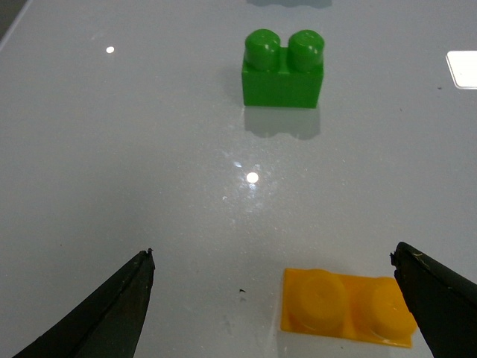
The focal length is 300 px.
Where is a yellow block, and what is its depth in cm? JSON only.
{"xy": [346, 306], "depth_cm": 14.1}
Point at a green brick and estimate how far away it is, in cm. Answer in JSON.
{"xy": [283, 69], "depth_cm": 22.3}
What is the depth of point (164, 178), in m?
0.236
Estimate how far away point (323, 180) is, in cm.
22.6
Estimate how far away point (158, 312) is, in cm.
19.0
